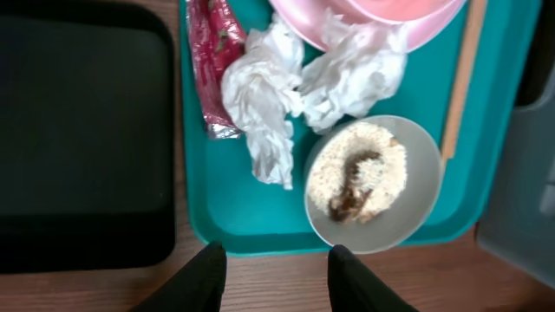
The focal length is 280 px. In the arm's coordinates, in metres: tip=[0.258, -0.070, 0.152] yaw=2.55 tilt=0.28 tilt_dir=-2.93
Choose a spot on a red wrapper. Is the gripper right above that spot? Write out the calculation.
Red wrapper: pixel (217, 34)
Going straight down, the gripper lands at: (241, 150)
Offset right in the picture ≈ -0.016 m
Offset up in the picture ≈ 0.089 m
Picture right, in the arm's axes = (cos(yaw), sin(yaw)) = (cos(2.55), sin(2.55)) = (-0.830, 0.558)
Picture up, in the arm's axes = (-sin(yaw), cos(yaw)) = (-0.558, -0.830)
Move = offset right × picture right + offset up × picture up = -0.016 × (-0.830, 0.558) + 0.089 × (-0.558, -0.830) = (-0.036, -0.083) m
Goal = tip + move = (0.258, -0.070) + (-0.036, -0.083) = (0.222, -0.153) m
Distance to move = √((-0.036)² + (-0.083)²) = 0.090 m
Lined up (within 0.02 m)? 0.090 ≥ 0.02, so no
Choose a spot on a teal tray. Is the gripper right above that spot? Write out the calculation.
Teal tray: pixel (245, 213)
Going straight down, the gripper lands at: (241, 150)
Offset right in the picture ≈ 0.002 m
Offset up in the picture ≈ -0.061 m
Picture right, in the arm's axes = (cos(yaw), sin(yaw)) = (cos(2.55), sin(2.55)) = (-0.830, 0.558)
Picture up, in the arm's axes = (-sin(yaw), cos(yaw)) = (-0.558, -0.830)
Move = offset right × picture right + offset up × picture up = 0.002 × (-0.830, 0.558) + (-0.061) × (-0.558, -0.830) = (0.032, 0.052) m
Goal = tip + move = (0.258, -0.070) + (0.032, 0.052) = (0.290, -0.018) m
Distance to move = √(0.032² + 0.052²) = 0.061 m
Lined up (within 0.02 m)? 0.061 ≥ 0.02, so no
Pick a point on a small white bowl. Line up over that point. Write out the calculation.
Small white bowl: pixel (370, 237)
Going straight down, the gripper lands at: (241, 150)
Offset right in the picture ≈ 0.112 m
Offset up in the picture ≈ -0.078 m
Picture right, in the arm's axes = (cos(yaw), sin(yaw)) = (cos(2.55), sin(2.55)) = (-0.830, 0.558)
Picture up, in the arm's axes = (-sin(yaw), cos(yaw)) = (-0.558, -0.830)
Move = offset right × picture right + offset up × picture up = 0.112 × (-0.830, 0.558) + (-0.078) × (-0.558, -0.830) = (-0.049, 0.127) m
Goal = tip + move = (0.258, -0.070) + (-0.049, 0.127) = (0.209, 0.057) m
Distance to move = √((-0.049)² + 0.127²) = 0.136 m
Lined up already (within 0.02 m)? 0.136 ≥ 0.02, so no
